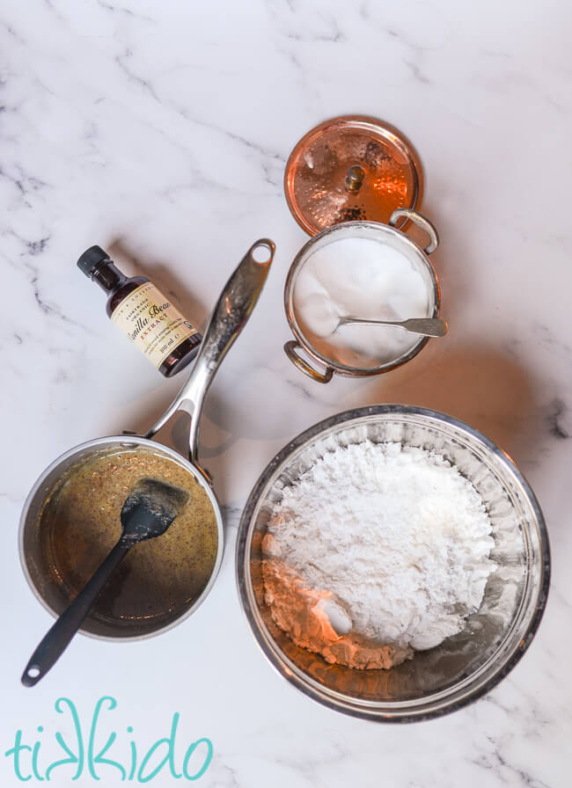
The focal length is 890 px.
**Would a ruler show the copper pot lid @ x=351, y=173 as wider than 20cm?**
no

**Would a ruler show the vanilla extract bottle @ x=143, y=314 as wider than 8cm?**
no

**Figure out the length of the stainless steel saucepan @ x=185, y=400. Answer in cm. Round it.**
~32cm

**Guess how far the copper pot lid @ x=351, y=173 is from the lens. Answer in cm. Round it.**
~72cm

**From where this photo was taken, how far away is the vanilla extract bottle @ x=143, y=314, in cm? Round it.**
~70cm

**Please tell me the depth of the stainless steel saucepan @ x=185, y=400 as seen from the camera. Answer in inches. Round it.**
~26in

